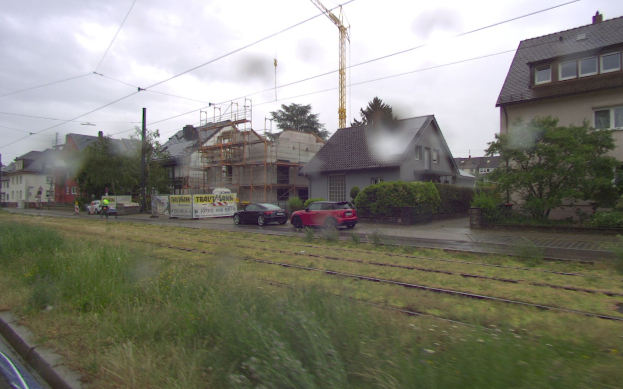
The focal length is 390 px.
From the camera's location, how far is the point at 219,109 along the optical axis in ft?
133

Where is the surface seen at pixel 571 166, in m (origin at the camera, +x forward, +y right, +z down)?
(19.75, 13.70, -1.46)

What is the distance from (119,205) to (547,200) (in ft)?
129

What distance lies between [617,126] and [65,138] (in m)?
75.8

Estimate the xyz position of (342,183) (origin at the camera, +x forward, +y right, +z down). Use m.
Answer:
(30.65, 2.49, -0.88)

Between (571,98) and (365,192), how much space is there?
39.6 ft

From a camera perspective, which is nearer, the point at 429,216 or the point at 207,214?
the point at 429,216

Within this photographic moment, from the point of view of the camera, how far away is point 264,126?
117ft

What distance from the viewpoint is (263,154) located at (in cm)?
3774

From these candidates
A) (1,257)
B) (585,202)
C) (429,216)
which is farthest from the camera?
(429,216)

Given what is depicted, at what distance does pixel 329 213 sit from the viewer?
63.0 ft

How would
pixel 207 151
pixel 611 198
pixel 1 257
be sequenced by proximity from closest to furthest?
1. pixel 1 257
2. pixel 611 198
3. pixel 207 151

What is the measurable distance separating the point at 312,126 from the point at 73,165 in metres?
39.9

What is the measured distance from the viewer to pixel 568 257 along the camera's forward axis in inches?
329

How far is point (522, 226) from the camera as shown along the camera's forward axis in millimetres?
17143

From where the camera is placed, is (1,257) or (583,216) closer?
(1,257)

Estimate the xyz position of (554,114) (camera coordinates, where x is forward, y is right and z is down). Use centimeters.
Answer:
(2032, 1320, -421)

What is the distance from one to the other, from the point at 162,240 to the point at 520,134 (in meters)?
16.6

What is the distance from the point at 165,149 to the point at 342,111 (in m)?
28.9

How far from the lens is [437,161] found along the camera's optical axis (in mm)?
31766

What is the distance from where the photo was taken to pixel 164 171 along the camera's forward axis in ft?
150

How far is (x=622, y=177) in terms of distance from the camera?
16.7 metres

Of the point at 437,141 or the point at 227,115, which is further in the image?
the point at 227,115
